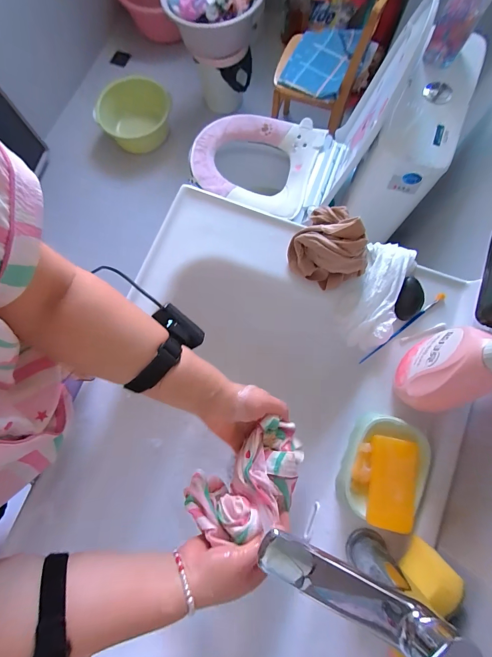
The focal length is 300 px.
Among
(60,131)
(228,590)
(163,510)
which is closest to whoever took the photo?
(228,590)

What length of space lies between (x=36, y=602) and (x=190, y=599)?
14.1cm

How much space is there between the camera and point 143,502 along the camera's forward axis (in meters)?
0.503

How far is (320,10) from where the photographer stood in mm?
1613

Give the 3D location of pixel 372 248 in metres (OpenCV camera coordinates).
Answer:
(0.193, -0.121, 0.475)

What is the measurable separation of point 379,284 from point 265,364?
0.233 m

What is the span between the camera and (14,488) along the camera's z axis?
13.75 inches

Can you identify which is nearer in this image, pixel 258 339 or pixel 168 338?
pixel 168 338

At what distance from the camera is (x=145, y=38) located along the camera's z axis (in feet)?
5.987

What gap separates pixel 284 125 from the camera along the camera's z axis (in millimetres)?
1059

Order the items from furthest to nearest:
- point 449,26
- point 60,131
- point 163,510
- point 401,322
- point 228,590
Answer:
point 60,131
point 449,26
point 163,510
point 401,322
point 228,590

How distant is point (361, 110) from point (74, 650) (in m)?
1.250

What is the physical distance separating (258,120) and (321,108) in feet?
1.532

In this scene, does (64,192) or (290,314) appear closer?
(290,314)

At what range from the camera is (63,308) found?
0.956ft

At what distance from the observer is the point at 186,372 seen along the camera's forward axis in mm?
353

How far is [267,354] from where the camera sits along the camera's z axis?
55.4 cm

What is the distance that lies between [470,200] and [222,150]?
2.737 feet

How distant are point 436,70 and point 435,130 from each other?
0.599 feet

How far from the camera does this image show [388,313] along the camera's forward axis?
1.424 feet

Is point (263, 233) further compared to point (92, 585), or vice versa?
point (263, 233)

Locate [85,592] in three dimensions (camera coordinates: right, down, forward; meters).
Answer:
(-0.154, 0.253, 0.279)

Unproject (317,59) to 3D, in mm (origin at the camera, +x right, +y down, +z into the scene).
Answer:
(282, -1067, 1247)
